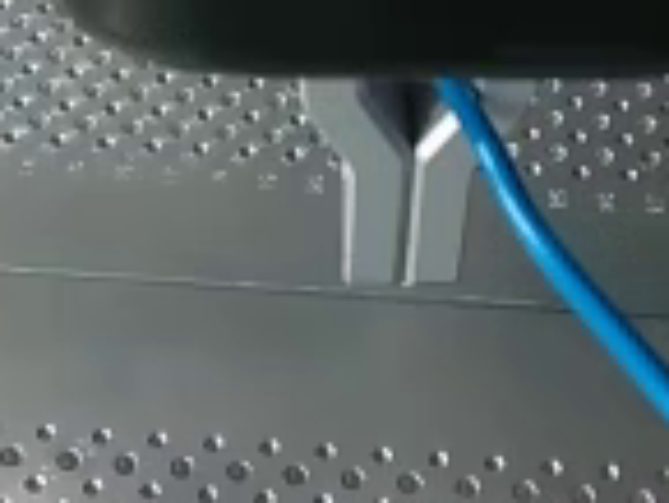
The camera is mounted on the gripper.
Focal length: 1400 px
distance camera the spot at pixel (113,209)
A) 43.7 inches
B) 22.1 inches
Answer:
B
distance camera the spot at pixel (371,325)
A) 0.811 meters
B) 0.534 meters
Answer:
B
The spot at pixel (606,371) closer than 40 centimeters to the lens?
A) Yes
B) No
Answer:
B
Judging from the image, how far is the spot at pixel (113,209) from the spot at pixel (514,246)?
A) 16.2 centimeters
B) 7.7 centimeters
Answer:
A
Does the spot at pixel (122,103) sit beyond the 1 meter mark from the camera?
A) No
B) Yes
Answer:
A
